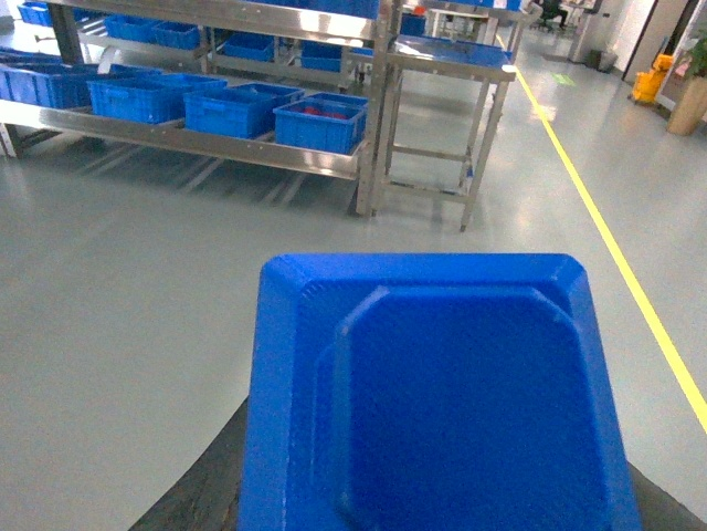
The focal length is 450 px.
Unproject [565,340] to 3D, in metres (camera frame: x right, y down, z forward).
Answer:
(0.028, 0.009, 0.062)

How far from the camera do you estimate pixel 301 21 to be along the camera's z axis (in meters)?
1.70

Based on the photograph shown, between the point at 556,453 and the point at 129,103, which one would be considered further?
the point at 129,103

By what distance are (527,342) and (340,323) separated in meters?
0.03

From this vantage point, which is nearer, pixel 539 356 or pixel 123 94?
pixel 539 356

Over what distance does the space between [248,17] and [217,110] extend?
456 mm

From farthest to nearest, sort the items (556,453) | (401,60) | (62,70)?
(62,70) → (401,60) → (556,453)

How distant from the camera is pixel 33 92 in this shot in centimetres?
206.7

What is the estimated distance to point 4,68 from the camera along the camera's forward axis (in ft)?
6.74

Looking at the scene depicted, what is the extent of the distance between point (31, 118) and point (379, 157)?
5.510ft

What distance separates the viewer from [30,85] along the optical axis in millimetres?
2052

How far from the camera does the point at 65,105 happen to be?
2106mm

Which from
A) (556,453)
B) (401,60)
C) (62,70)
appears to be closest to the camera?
(556,453)

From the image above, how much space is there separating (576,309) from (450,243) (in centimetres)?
217.9

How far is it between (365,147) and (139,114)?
1046mm

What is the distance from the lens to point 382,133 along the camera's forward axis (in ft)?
6.83

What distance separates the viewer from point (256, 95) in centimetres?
235.4

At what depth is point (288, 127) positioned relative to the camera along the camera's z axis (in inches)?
78.03

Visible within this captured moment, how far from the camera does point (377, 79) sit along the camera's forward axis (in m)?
1.88

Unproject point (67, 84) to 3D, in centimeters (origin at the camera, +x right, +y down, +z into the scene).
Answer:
(-139.0, -90.3, 207.7)

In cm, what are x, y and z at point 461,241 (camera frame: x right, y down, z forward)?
(48.1, -17.5, 222.6)

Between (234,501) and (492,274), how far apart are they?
5.1 centimetres

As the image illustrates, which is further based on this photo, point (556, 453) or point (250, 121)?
point (250, 121)
